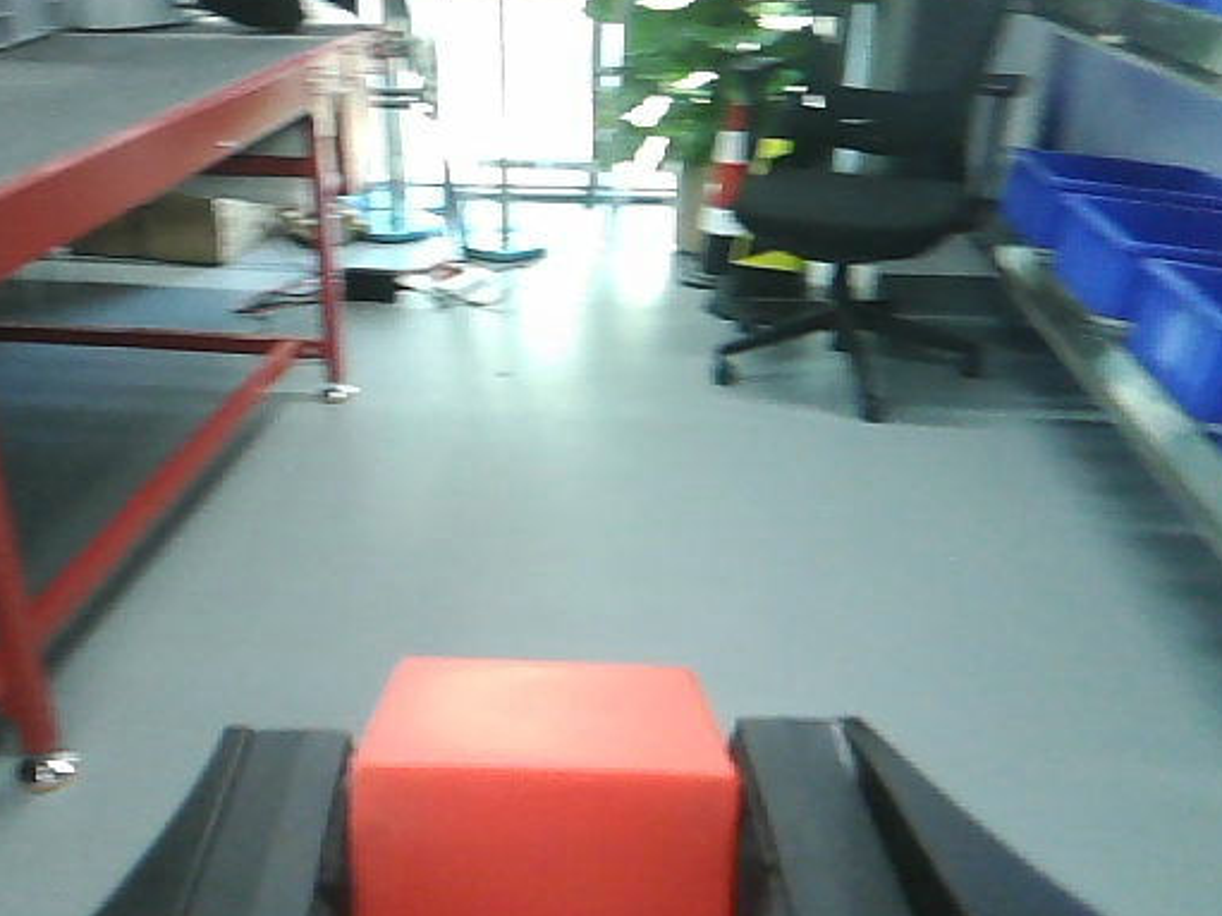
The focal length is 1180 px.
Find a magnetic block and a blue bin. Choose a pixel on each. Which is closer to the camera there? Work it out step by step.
Magnetic block: at (541, 823), depth ≈ 9.5 cm
Blue bin: at (1194, 328), depth ≈ 178.4 cm
Compare the depths: 9.5 < 178.4
Closer to the camera: magnetic block
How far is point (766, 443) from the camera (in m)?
2.60
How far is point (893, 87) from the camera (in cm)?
292.2
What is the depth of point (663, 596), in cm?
206.6
